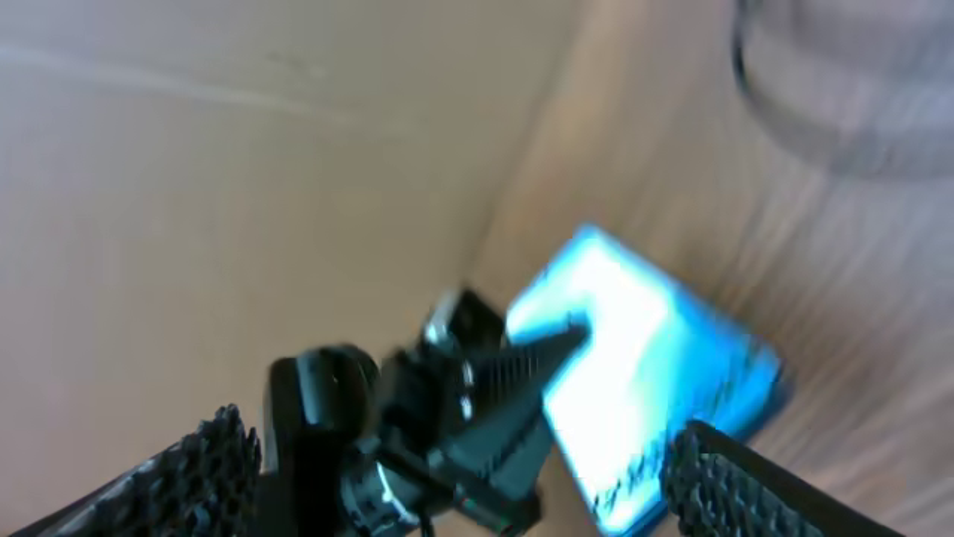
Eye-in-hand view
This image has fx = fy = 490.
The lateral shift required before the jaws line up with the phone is 0.073 meters to the right.
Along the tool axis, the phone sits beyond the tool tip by 0.074 meters.
